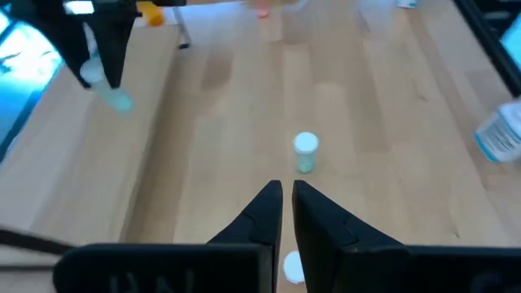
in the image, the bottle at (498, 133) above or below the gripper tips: above
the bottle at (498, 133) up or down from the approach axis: down
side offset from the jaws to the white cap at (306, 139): 4 cm right
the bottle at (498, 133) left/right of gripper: right
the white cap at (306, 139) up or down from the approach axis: down
